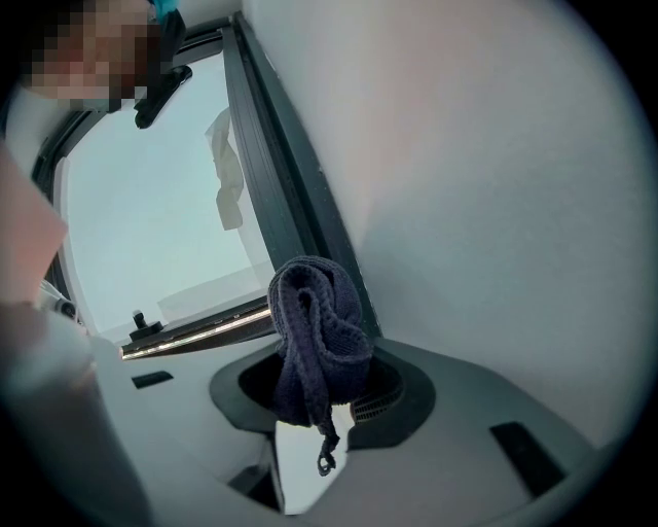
| nearer of pixel column 352, row 386 and pixel column 241, row 257 | pixel column 352, row 386 |
| pixel column 229, row 244 ↔ pixel column 372, row 367 distance (inches) | 12.8 |
| pixel column 248, row 277 camera range (inches) | 11.9 |
